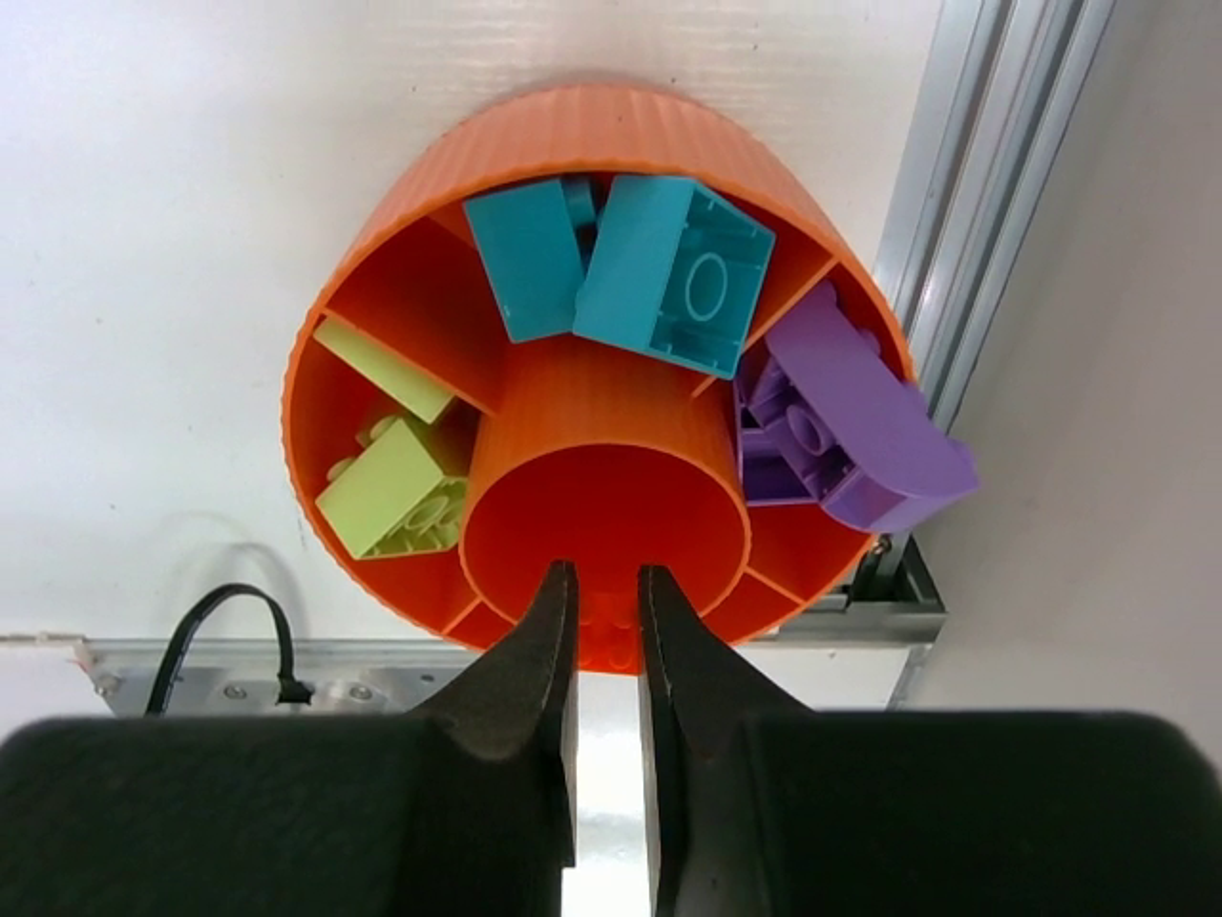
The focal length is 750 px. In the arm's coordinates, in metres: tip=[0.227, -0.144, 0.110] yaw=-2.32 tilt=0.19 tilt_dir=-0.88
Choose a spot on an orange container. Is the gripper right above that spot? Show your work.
Orange container: at (575, 115)
Going straight down, the gripper lands at: (603, 294)
Error right in the picture ≈ -0.005 m
Error up in the picture ≈ 0.068 m
Picture right, in the arm's axes = (cos(yaw), sin(yaw)) = (cos(-2.32), sin(-2.32)) = (-0.681, -0.732)
Picture up, in the arm's axes = (-sin(yaw), cos(yaw)) = (0.732, -0.681)
Move = error right × picture right + error up × picture up = -0.005 × (-0.681, -0.732) + 0.068 × (0.732, -0.681) = (0.053, -0.043) m
New position = tip + move = (0.227, -0.144) + (0.053, -0.043) = (0.280, -0.187) m
Length of the move = √(0.053² + (-0.043)²) = 0.068 m
Lined up (within 0.02 m)? 0.068 ≥ 0.02, so no
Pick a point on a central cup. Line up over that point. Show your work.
Central cup: at (602, 488)
Going straight down, the gripper lands at: (603, 294)
Error right in the picture ≈ -0.002 m
Error up in the picture ≈ -0.023 m
Picture right, in the arm's axes = (cos(yaw), sin(yaw)) = (cos(-2.32), sin(-2.32)) = (-0.681, -0.732)
Picture up, in the arm's axes = (-sin(yaw), cos(yaw)) = (0.732, -0.681)
Move = error right × picture right + error up × picture up = -0.002 × (-0.681, -0.732) + (-0.023) × (0.732, -0.681) = (-0.015, 0.017) m
New position = tip + move = (0.227, -0.144) + (-0.015, 0.017) = (0.212, -0.127) m
Length of the move = √((-0.015)² + 0.017²) = 0.023 m
Already lined up (within 0.02 m)? 0.023 ≥ 0.02, so no
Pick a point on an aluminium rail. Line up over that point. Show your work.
Aluminium rail: at (993, 172)
Going straight down, the gripper lands at: (603, 294)
Error right in the picture ≈ 0.133 m
Error up in the picture ≈ 0.032 m
Picture right, in the arm's axes = (cos(yaw), sin(yaw)) = (cos(-2.32), sin(-2.32)) = (-0.681, -0.732)
Picture up, in the arm's axes = (-sin(yaw), cos(yaw)) = (0.732, -0.681)
Move = error right × picture right + error up × picture up = 0.133 × (-0.681, -0.732) + 0.032 × (0.732, -0.681) = (-0.067, -0.119) m
New position = tip + move = (0.227, -0.144) + (-0.067, -0.119) = (0.160, -0.263) m
Length of the move = √((-0.067)² + (-0.119)²) = 0.137 m
Already lined up (within 0.02 m)? 0.137 ≥ 0.02, so no
